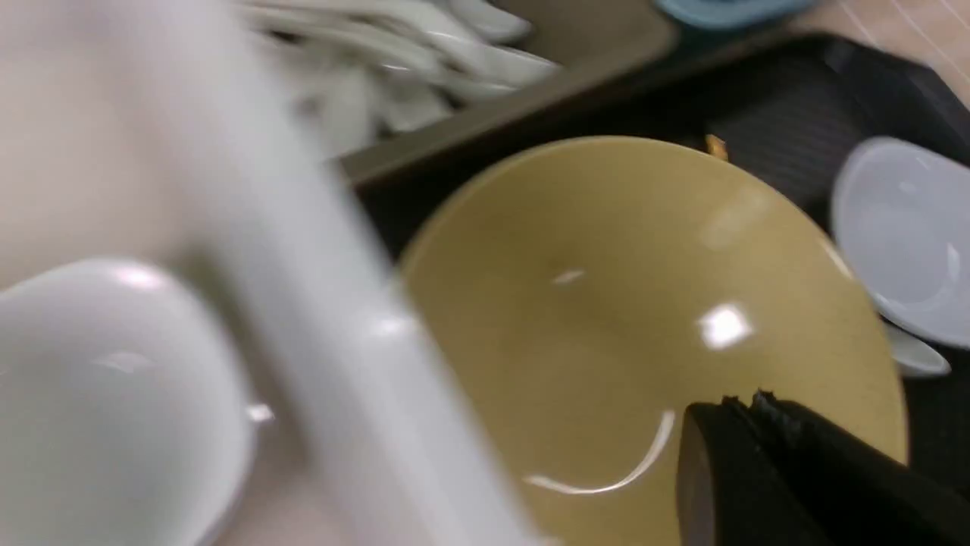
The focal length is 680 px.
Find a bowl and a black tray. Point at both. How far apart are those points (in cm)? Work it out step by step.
Bowl: at (631, 289), depth ≈ 34.4 cm
Black tray: at (799, 99), depth ≈ 48.0 cm
Gap across the image ≈ 19.5 cm
Depth gap = 48.0 − 34.4 = 13.6 cm
Straight-line distance = √(gap across the image² + depth gap²) = √(19.5² + 13.6²) = 23.8 cm
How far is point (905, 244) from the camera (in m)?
0.438
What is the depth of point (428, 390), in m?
0.188
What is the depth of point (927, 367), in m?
0.377
